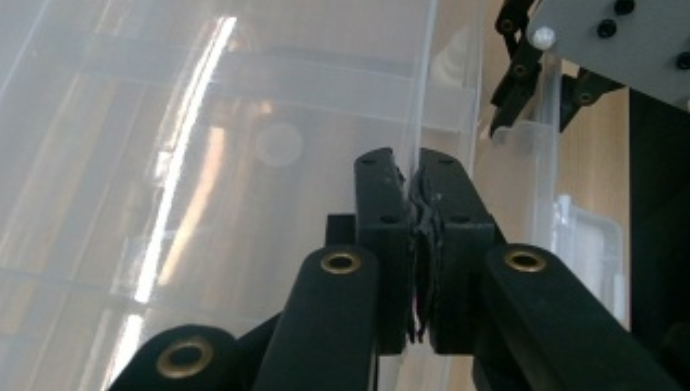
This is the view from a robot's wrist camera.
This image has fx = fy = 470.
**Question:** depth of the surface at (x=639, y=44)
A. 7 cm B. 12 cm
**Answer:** B.

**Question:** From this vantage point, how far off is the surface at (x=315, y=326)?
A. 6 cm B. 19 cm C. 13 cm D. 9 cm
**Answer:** A.

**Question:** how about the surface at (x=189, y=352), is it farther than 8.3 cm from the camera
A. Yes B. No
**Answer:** B.

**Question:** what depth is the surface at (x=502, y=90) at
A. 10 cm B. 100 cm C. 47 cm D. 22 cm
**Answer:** D.

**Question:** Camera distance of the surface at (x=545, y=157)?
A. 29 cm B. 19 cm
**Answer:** B.

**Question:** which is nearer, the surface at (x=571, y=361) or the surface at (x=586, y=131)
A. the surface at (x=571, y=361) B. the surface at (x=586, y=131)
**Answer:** A.

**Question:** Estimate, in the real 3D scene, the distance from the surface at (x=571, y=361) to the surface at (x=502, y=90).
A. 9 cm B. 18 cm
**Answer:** B.

